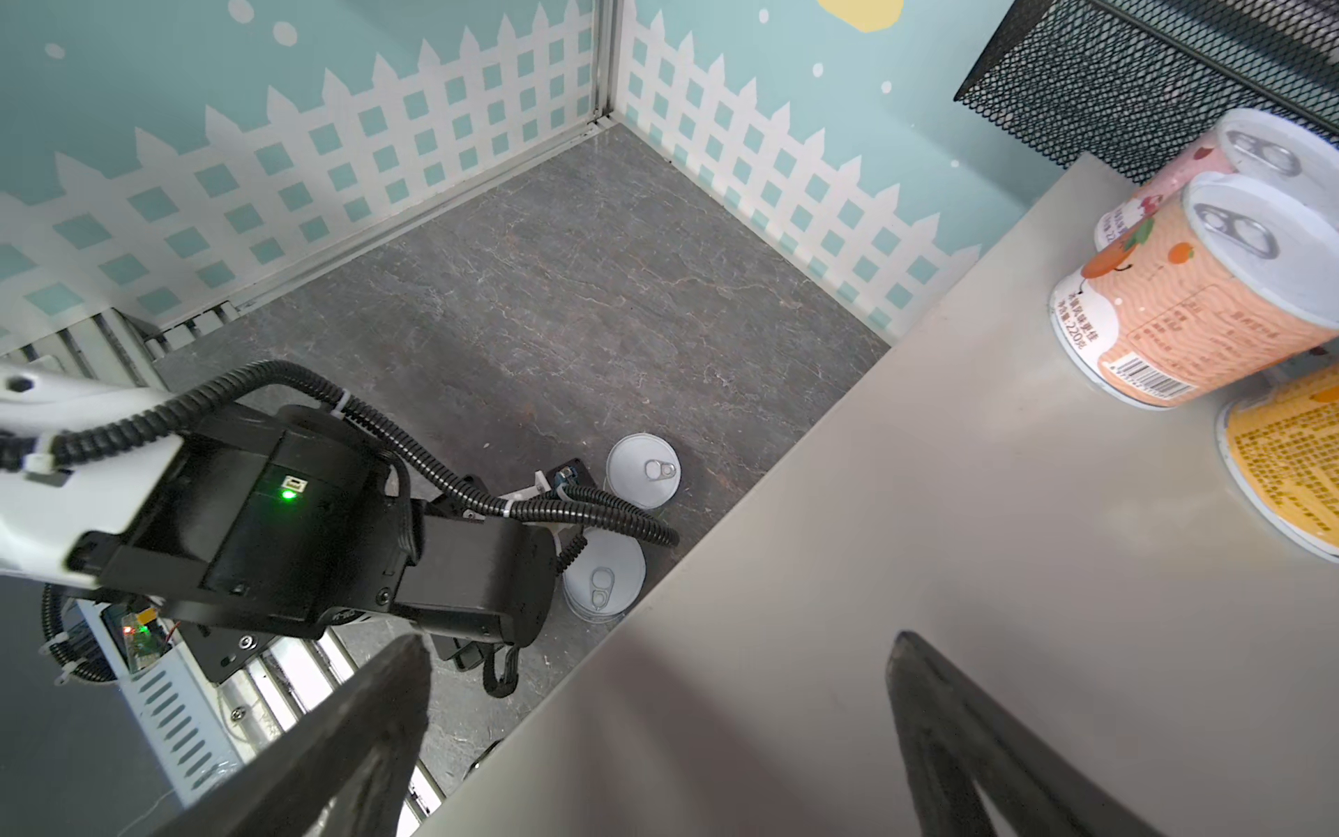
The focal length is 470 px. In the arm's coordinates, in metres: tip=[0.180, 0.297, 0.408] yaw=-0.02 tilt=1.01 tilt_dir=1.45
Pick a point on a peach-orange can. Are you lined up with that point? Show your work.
Peach-orange can: at (1206, 294)
Going straight down, the gripper lands at: (626, 676)
Gap right in the picture ~ 0.212 m
Gap up in the picture ~ 0.117 m
Picture right, in the arm's axes = (cos(yaw), sin(yaw)) = (cos(-0.02), sin(-0.02)) = (1.000, -0.020)
Picture up, in the arm's axes = (-sin(yaw), cos(yaw)) = (0.020, 1.000)
Move = gap right * picture right + gap up * picture up = 0.212 * (1.000, -0.020) + 0.117 * (0.020, 1.000) = (0.214, 0.113) m
New position = tip + move = (0.180, 0.297) + (0.214, 0.113) = (0.394, 0.410) m
Length of the move = sqrt(0.214**2 + 0.113**2) = 0.242 m
Lined up (within 0.02 m)? 0.242 >= 0.02, so no
